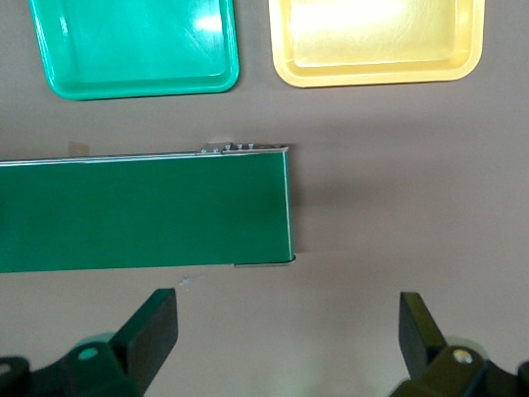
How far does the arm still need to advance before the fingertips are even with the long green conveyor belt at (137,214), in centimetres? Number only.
32.5
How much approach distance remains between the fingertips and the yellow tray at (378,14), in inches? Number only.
14.0
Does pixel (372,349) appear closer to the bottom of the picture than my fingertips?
yes
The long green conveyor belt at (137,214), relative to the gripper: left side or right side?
left
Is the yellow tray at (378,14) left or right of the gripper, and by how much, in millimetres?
right by 94
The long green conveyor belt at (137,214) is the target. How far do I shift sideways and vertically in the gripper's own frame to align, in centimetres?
left by 21.8 / down by 4.5
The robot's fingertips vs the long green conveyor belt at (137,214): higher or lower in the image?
lower
